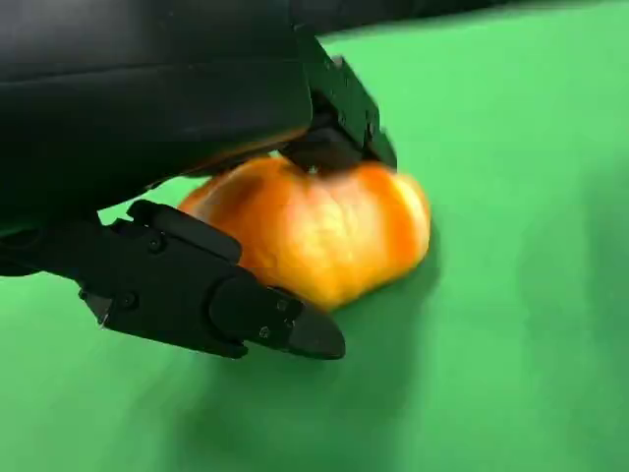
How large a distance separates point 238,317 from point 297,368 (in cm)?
5.2

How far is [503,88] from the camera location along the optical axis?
9.67 inches

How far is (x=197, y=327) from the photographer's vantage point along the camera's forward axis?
90mm

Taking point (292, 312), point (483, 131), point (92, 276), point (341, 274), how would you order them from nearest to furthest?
point (92, 276)
point (292, 312)
point (341, 274)
point (483, 131)

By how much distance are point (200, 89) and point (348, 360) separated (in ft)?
0.33

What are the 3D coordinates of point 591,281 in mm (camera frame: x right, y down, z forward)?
(91, 15, 129)

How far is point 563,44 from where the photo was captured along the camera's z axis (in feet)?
0.87

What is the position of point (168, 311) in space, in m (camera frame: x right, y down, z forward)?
(-0.033, 0.016, 0.086)

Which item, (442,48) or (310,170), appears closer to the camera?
(310,170)

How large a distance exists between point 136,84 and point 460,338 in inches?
4.58

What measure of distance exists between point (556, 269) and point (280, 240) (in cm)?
9.8

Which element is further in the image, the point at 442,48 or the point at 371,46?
the point at 371,46

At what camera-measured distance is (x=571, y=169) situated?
0.17 metres

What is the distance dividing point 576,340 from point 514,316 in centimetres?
1.8

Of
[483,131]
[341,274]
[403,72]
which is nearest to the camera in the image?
[341,274]

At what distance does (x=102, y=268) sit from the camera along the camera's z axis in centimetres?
7.7

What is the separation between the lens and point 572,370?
0.11 metres

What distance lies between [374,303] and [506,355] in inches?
1.90

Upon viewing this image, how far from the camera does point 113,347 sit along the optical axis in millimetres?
172

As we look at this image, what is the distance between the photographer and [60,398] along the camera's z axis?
0.16 m

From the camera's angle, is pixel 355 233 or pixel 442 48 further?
pixel 442 48

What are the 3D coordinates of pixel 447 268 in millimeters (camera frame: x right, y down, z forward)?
(50, 12, 151)

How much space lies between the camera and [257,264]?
0.12 meters
